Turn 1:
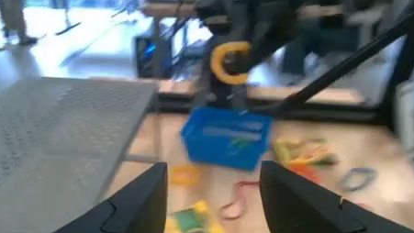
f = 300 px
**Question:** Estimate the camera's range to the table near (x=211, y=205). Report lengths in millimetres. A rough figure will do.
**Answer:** I'd estimate 458 mm.

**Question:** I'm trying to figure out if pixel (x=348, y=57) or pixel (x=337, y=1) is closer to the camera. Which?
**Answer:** That's pixel (x=337, y=1).

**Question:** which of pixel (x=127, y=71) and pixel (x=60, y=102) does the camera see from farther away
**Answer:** It's pixel (x=127, y=71).

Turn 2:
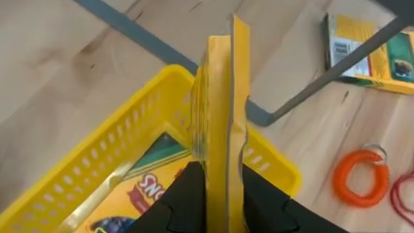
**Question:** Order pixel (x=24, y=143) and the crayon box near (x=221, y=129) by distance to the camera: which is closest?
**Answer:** The crayon box near (x=221, y=129) is in front.

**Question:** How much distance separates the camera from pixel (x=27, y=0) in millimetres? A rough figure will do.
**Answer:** Roughly 247 mm.

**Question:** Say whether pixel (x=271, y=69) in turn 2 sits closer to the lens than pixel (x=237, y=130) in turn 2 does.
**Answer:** no

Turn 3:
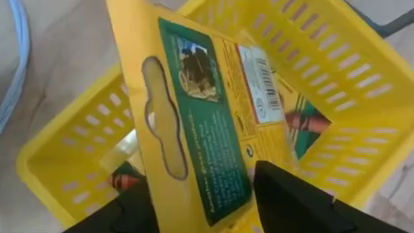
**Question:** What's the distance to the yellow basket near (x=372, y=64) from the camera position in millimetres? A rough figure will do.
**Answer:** Maybe 143 mm.

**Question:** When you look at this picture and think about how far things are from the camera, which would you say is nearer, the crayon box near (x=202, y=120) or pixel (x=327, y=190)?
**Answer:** Pretty sure it's the crayon box near (x=202, y=120).

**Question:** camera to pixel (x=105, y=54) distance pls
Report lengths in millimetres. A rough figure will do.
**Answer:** 180 mm from the camera.

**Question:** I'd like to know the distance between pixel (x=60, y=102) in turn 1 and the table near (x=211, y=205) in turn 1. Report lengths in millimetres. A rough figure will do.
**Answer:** That's roughly 268 mm.

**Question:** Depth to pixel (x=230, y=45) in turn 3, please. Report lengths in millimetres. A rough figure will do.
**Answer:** I'd estimate 126 mm.

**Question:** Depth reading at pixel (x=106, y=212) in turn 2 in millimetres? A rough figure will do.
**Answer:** About 193 mm.

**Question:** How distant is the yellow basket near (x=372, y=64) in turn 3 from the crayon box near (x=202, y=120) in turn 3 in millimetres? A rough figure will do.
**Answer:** Just about 99 mm.

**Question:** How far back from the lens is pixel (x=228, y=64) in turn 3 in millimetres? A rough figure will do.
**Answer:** It's about 117 mm away.

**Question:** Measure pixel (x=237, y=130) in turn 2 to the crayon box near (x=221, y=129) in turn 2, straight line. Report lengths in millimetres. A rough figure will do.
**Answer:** Somewhere around 5 mm.

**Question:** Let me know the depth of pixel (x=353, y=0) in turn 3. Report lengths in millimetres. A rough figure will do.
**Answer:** Roughly 205 mm.

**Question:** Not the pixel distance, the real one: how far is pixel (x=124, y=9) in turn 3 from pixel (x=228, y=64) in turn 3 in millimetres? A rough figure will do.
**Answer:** My estimate is 55 mm.

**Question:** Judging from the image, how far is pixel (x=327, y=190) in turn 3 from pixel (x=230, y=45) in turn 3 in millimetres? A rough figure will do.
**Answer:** About 82 mm.

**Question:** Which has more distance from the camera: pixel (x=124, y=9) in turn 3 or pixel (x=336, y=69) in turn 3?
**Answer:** pixel (x=336, y=69) in turn 3

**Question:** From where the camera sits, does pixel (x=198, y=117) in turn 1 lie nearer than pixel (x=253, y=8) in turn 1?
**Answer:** no

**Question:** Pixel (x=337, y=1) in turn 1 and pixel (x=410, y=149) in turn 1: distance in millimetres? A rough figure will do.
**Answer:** About 419 mm.

